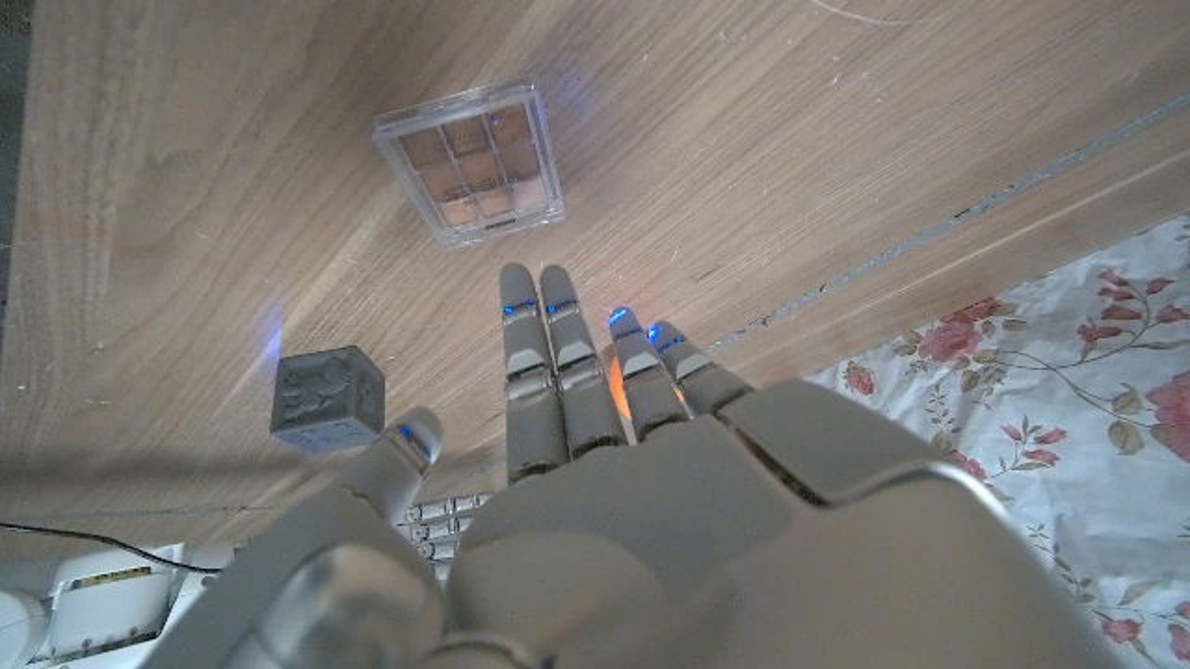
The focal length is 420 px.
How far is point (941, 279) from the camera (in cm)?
44.4
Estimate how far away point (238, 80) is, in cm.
15.4
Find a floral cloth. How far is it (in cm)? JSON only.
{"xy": [1038, 383], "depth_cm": 46.2}
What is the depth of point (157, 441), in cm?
36.7
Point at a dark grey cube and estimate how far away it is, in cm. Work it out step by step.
Location: (328, 396)
Edge pixels: (328, 352), (328, 452)
Size in pixels = 452 - 352 = 100 px
Actual size ~ 7.1 cm
Depth = focal length * actual size / size in pixels = 420 * 7.1 / 100 = 29.8 cm
